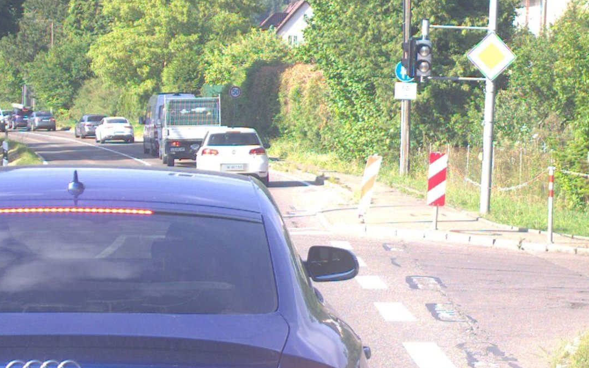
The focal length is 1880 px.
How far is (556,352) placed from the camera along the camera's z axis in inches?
518

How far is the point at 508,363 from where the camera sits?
12497 millimetres

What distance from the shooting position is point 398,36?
5320 centimetres

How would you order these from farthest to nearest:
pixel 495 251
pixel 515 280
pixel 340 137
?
pixel 340 137, pixel 495 251, pixel 515 280

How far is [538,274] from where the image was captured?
21.0m

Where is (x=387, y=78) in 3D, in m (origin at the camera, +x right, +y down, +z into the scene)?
(2.65, -2.97, 53.48)

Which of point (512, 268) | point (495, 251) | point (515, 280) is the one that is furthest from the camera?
point (495, 251)

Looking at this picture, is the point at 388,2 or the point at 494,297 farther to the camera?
the point at 388,2

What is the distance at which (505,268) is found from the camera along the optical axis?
2155 centimetres

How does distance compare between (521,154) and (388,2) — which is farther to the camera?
(388,2)

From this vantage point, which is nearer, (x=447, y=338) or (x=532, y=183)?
(x=447, y=338)

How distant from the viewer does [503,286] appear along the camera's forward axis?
18.9m

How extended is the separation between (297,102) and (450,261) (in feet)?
188

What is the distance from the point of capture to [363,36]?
5518 centimetres

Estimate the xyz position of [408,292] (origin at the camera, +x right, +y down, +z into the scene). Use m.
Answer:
(1.08, 1.02, 17.79)

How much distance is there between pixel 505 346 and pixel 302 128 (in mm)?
65020

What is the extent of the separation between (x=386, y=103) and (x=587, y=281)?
36732mm

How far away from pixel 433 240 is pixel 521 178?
52.7 ft

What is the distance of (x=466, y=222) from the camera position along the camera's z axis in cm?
2914

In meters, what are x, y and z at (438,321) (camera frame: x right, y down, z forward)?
(1.16, 1.09, 15.10)

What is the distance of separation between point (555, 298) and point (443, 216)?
13.0m

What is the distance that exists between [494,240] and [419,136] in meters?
28.8

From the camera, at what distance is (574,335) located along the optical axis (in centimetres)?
1447
